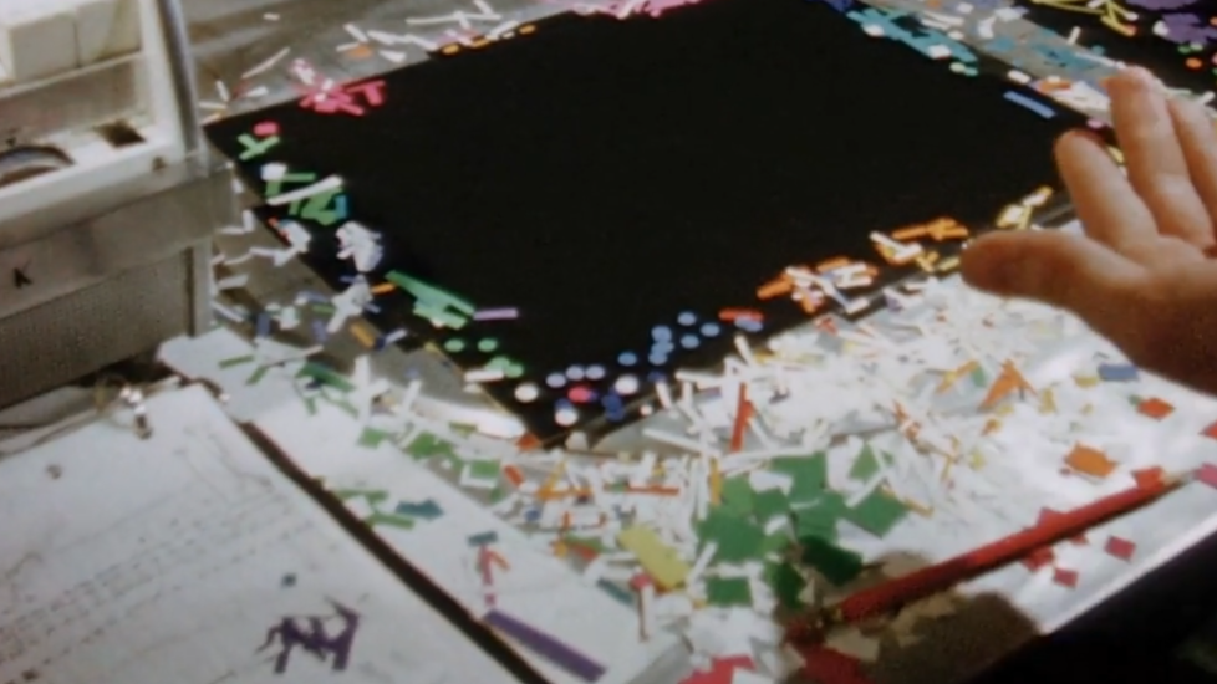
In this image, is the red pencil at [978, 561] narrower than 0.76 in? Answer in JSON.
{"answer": true}
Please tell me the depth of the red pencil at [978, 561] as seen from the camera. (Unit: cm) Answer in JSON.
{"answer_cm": 88.1}
